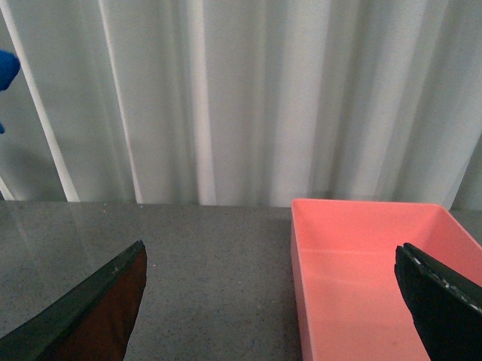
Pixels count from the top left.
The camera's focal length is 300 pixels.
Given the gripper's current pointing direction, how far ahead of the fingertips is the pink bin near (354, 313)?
Along the tool axis, the pink bin near (354, 313) sits beyond the tool tip by 0.201 metres.
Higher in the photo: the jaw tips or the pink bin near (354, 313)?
In the photo, the jaw tips appear higher than the pink bin near (354, 313).
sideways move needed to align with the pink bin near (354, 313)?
Centering the tool tip on the pink bin near (354, 313) calls for a sideways translation of 0.153 metres right.
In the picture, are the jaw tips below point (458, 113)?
Yes.
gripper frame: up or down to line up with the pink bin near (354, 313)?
In gripper coordinates, pointing straight at the pink bin near (354, 313) requires the gripper to move down.
